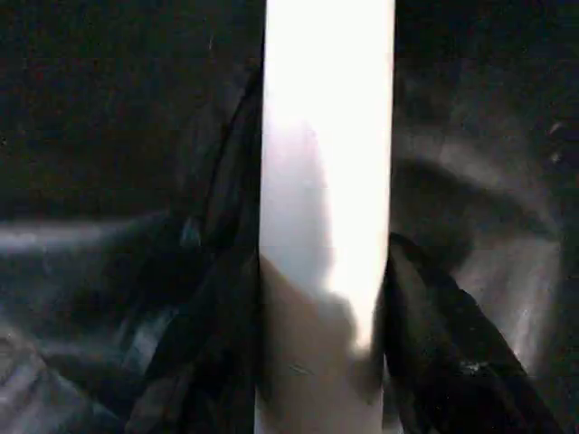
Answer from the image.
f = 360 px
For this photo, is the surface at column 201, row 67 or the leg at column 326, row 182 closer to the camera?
The leg at column 326, row 182.

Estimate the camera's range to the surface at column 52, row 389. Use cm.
12.2 cm.

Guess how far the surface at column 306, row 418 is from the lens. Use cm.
9.0 cm.

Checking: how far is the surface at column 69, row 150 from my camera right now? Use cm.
13.5 cm.

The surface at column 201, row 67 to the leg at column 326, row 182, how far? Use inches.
3.1 in.

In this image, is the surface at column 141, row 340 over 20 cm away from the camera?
No.

